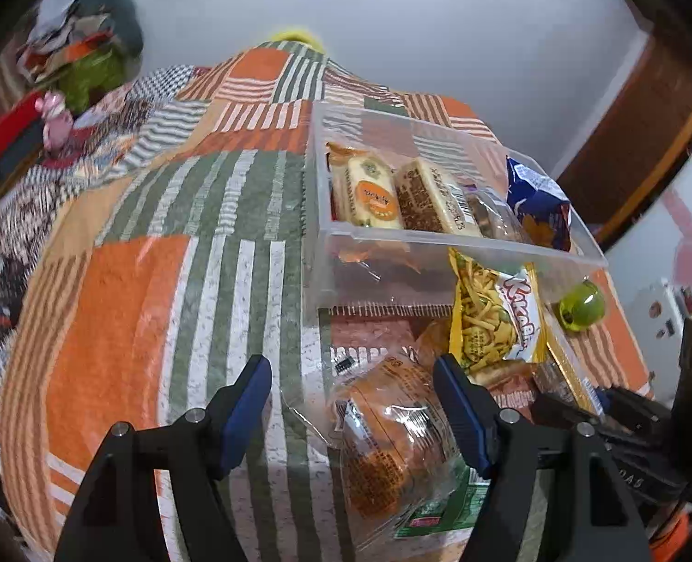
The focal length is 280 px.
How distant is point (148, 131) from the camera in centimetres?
33.7

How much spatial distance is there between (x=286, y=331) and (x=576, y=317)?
0.859 feet

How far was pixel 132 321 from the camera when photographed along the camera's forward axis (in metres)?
0.15

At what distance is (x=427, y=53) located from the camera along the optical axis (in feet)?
3.64

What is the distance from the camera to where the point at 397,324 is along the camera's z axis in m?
0.18

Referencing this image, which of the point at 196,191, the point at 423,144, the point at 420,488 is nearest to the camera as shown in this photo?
the point at 420,488

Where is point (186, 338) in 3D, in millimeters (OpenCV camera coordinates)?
(-101, 36, 157)

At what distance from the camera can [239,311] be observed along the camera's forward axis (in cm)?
17.7

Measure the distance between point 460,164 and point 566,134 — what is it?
218.5 centimetres

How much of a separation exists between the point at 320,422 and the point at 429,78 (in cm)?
171.7

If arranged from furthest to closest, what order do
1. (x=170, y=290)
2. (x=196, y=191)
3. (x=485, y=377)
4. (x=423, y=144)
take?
(x=423, y=144), (x=196, y=191), (x=170, y=290), (x=485, y=377)

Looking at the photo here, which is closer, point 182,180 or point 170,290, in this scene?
point 170,290

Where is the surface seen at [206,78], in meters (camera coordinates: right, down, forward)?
(-0.316, -0.455, 0.460)

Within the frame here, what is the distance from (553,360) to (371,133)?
23.3 cm

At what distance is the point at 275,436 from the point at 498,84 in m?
1.93

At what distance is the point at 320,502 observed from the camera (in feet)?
0.37

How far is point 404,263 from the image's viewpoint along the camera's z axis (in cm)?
14.7

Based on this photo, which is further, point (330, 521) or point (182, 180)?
point (182, 180)

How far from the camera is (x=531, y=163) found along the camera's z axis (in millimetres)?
251

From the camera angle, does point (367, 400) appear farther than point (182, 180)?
No

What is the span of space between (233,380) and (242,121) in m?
0.44

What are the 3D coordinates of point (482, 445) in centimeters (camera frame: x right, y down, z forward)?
(3.7, 4.5, 6.2)

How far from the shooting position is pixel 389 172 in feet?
0.65
